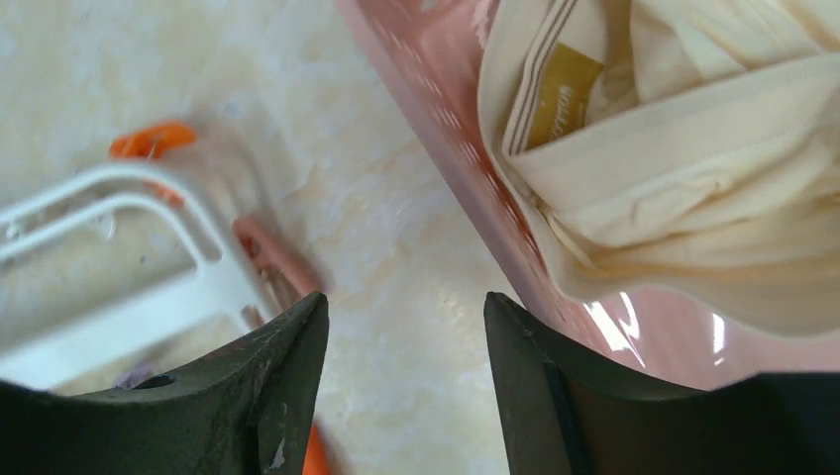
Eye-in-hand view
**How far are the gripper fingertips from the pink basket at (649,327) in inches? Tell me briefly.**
4.9 inches.

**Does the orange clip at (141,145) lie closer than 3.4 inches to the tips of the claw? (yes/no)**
no

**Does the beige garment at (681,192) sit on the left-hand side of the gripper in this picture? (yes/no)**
no

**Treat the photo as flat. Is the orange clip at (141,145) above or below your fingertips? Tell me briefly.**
In the photo, the orange clip at (141,145) is above the fingertips.

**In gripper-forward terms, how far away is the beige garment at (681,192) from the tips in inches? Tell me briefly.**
1.0 inches from the fingertips.

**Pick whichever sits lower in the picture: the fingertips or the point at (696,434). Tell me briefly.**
In the picture, the point at (696,434) appears lower than the fingertips.

